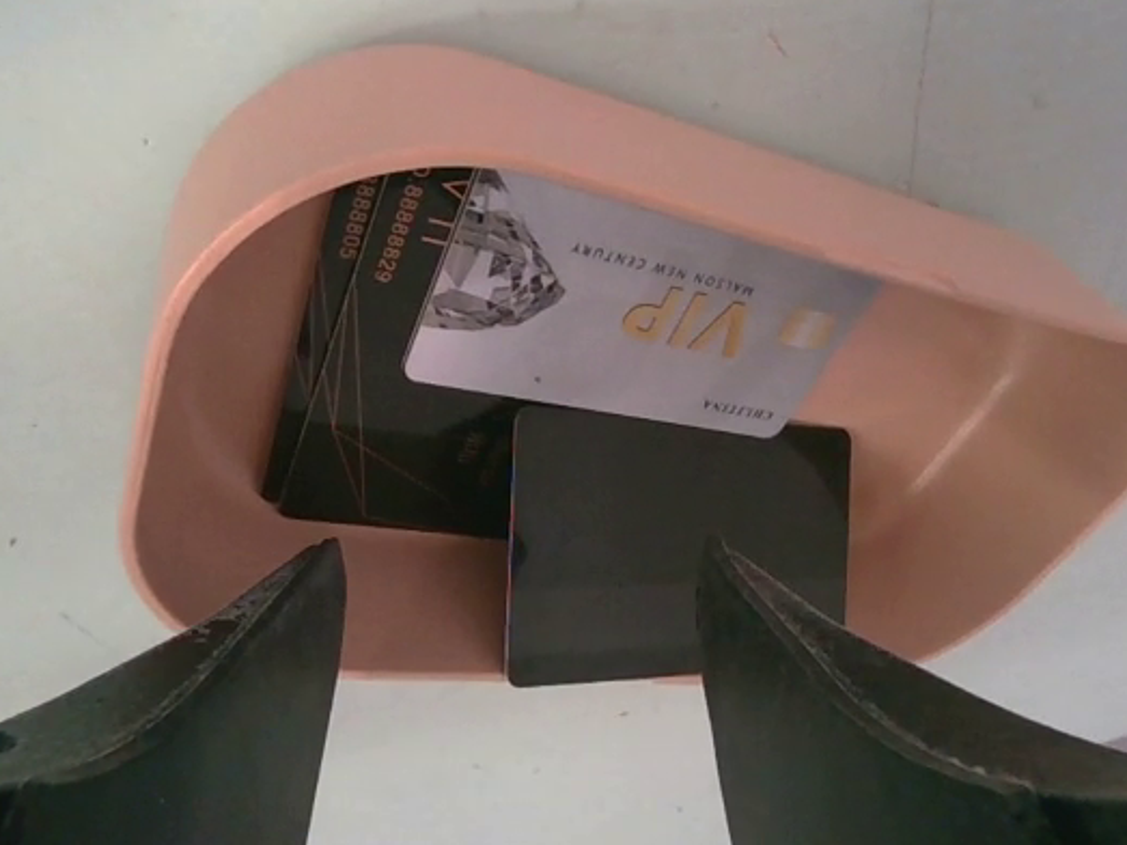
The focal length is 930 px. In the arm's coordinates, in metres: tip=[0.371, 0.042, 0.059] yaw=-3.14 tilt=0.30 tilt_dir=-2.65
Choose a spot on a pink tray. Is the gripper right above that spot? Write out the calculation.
Pink tray: at (998, 386)
Going straight down, the gripper lands at: (466, 411)
Error right in the image ≈ 0.125 m
Error up in the image ≈ -0.019 m (measured parallel to the ground, though from here the point appears above the landing spot)
Image right, in the arm's axes = (cos(yaw), sin(yaw)) = (cos(-3.14), sin(-3.14)) = (-1.000, -0.002)
Image up, in the arm's axes = (-sin(yaw), cos(yaw)) = (0.002, -1.000)
Move = error right · image right + error up · image up = 0.125 · (-1.000, -0.002) + (-0.019) · (0.002, -1.000) = (-0.125, 0.019) m
Goal = tip + move = (0.371, 0.042) + (-0.125, 0.019) = (0.246, 0.061) m
Length of the move = √((-0.125)² + 0.019²) = 0.126 m
Lined up (within 0.02 m)? 0.126 ≥ 0.02, so no
